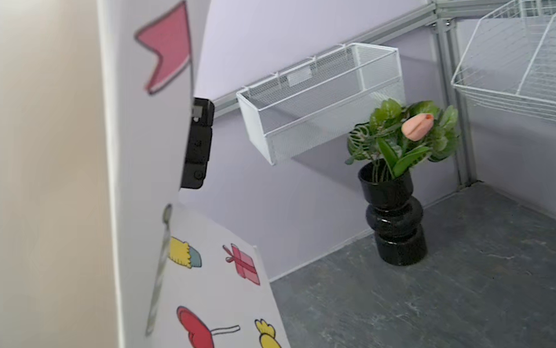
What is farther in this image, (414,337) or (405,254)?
(405,254)

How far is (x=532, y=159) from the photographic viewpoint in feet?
2.730

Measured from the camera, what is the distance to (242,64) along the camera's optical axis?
2.539ft

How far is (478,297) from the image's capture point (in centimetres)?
71.4

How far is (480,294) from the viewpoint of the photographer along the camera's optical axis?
71.9 cm

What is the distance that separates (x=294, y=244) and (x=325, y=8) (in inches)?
18.43

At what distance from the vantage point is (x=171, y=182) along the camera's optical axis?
96 mm

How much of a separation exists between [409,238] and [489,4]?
410 mm

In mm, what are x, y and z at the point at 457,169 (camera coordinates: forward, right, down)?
(976, 394, -12)

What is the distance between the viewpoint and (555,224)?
2.658 feet

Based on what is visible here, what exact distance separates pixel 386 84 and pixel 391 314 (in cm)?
37.0

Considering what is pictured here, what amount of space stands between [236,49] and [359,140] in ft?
0.932

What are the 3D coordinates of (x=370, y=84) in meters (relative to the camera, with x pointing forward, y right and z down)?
(0.760, 0.162, -0.155)

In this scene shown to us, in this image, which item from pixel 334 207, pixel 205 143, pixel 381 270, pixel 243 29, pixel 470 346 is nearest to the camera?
pixel 205 143

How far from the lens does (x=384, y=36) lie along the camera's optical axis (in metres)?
0.838

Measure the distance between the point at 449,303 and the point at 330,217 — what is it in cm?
27.8

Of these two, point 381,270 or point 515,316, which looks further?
point 381,270

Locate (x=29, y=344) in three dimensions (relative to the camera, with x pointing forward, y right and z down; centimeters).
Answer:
(8.8, -6.2, 4.0)

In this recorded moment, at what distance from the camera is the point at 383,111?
27.47 inches

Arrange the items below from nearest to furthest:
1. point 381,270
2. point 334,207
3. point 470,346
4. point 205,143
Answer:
point 205,143 → point 470,346 → point 381,270 → point 334,207

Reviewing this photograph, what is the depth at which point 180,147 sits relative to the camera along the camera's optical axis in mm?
97

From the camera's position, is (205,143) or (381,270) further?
(381,270)

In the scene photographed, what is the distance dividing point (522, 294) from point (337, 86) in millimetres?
448
